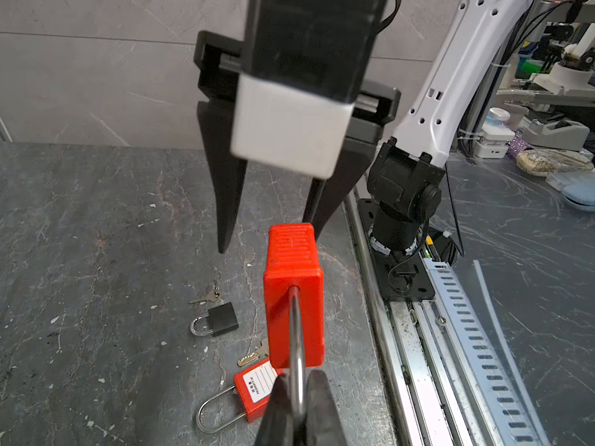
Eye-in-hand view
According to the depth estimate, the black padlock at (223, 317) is 36.6 centimetres from the camera.
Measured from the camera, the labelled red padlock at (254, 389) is 30.1 centimetres away.
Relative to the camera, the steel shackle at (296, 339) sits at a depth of 9.0 centimetres.
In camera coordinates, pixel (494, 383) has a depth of 33.6 centimetres.
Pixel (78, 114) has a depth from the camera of 67.4 centimetres.
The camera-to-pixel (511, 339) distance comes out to 37.5 centimetres.
